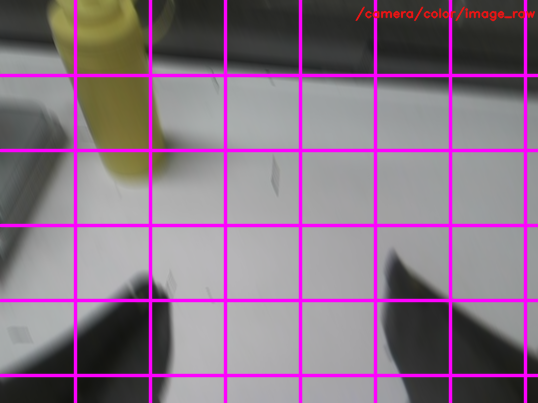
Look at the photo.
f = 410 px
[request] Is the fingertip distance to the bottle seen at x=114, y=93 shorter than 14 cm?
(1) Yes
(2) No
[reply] 2
